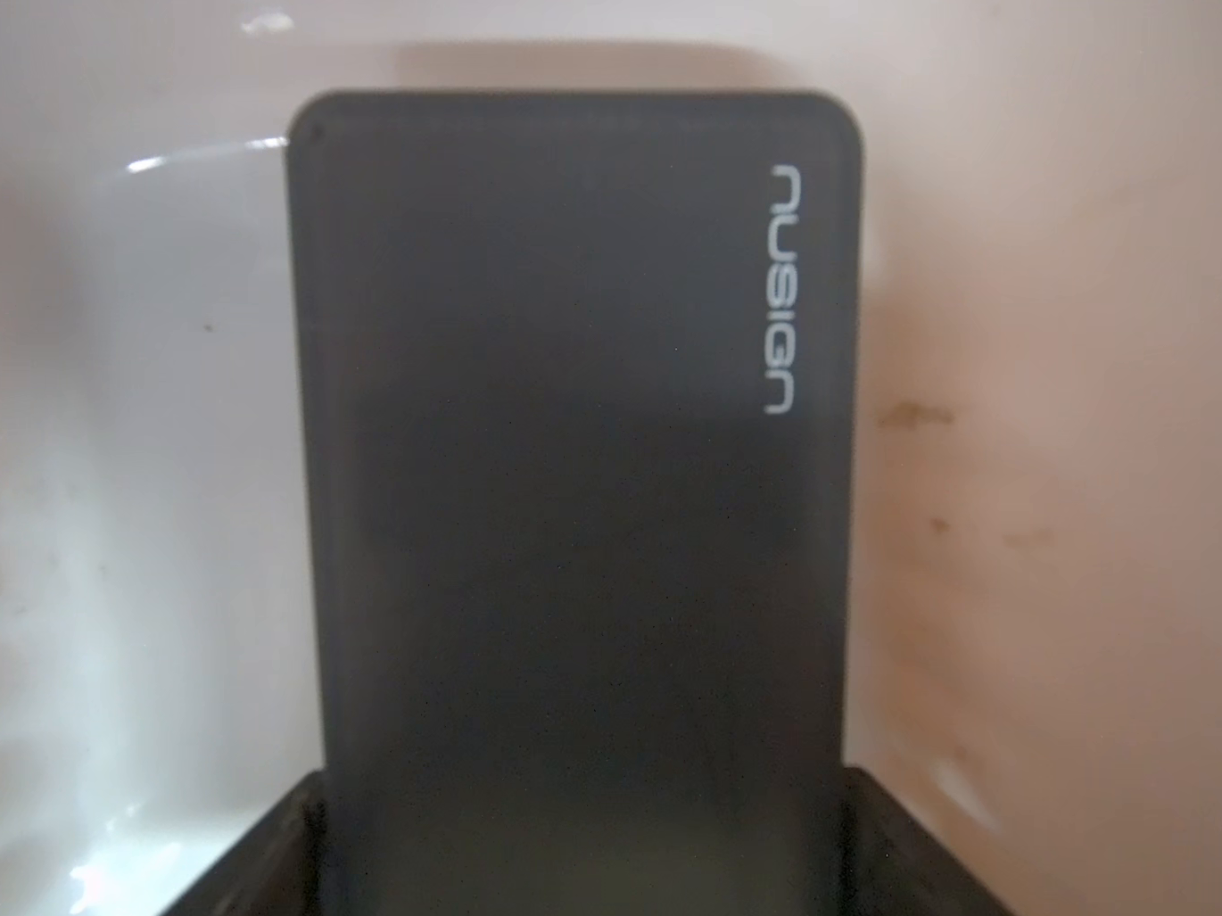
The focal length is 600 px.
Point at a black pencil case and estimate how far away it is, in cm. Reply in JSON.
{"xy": [571, 490], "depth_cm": 7.4}
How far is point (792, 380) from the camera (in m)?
0.074
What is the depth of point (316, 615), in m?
0.076
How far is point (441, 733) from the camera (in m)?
0.076
